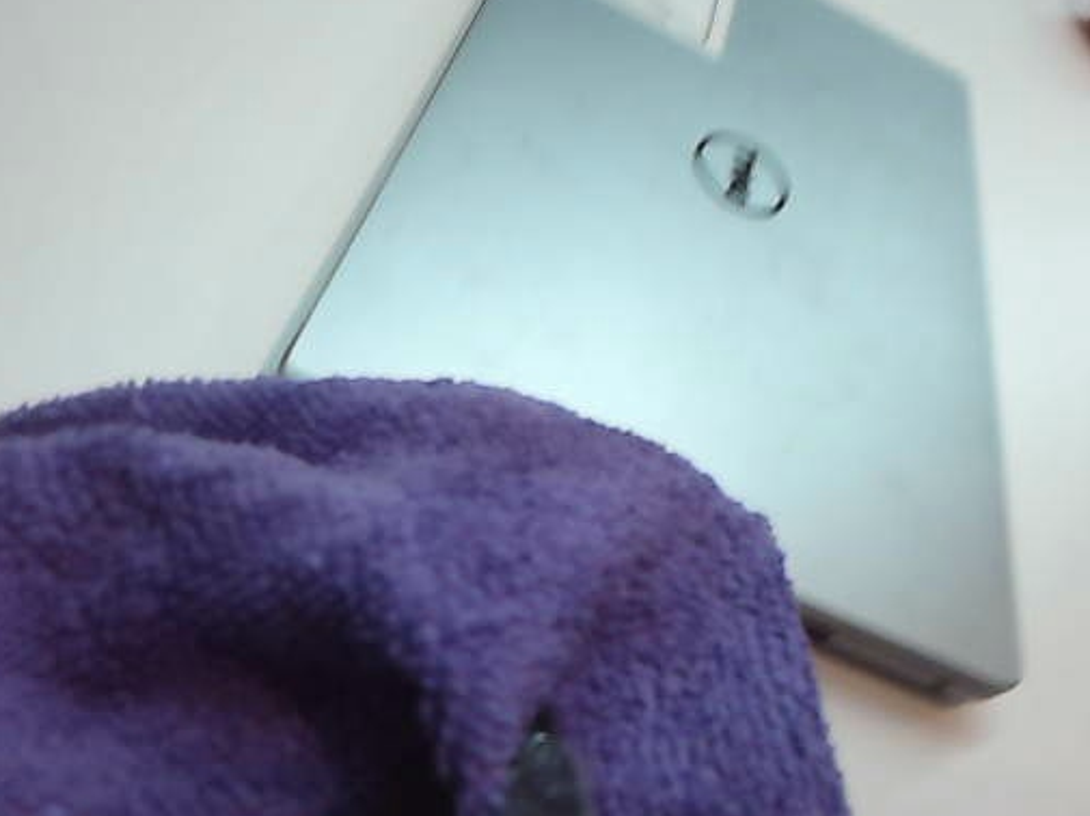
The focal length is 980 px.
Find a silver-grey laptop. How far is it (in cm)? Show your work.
Location: (672, 212)
Endpoints: (424, 113), (994, 402)
Apparent size = √((994 - 424)² + (402 - 113)²) = 639 px
Physical size ≈ 22.1 cm
Distance from the camera = focal length × physical size / apparent size = 980 × 22.1 / 639 = 33.9 cm
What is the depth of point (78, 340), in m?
0.245
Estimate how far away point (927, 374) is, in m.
0.344
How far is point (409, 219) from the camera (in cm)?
28.6
